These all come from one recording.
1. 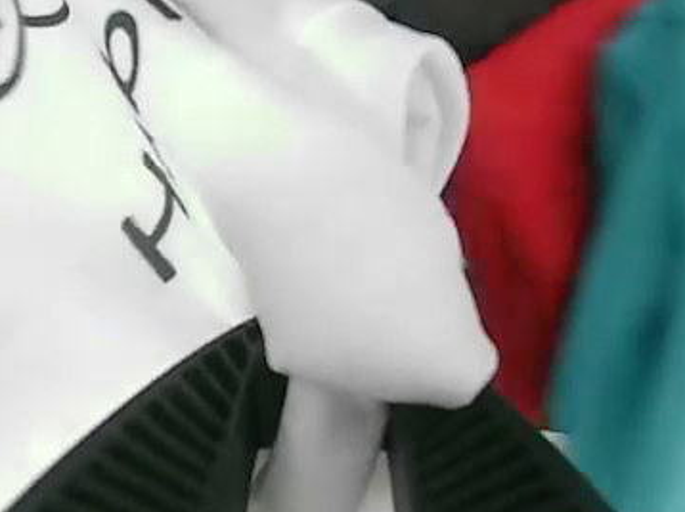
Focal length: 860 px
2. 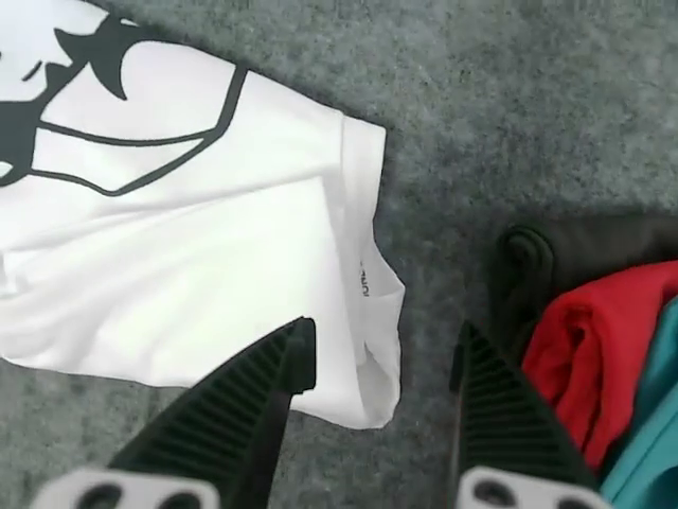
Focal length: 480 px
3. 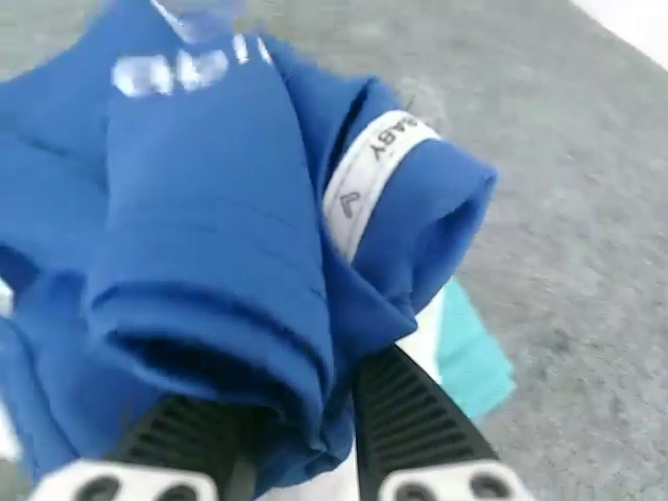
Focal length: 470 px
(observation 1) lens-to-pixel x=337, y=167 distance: 105 mm.
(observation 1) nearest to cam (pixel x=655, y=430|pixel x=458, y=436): Pixel x=458, y=436.
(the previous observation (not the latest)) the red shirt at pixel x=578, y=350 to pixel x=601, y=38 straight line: 147 mm.
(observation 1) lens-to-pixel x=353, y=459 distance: 117 mm.
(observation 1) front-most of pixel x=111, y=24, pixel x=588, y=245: Pixel x=111, y=24.
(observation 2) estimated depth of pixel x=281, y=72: 196 mm.
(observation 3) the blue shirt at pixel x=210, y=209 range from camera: 86 mm.
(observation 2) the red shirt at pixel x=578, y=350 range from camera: 156 mm.
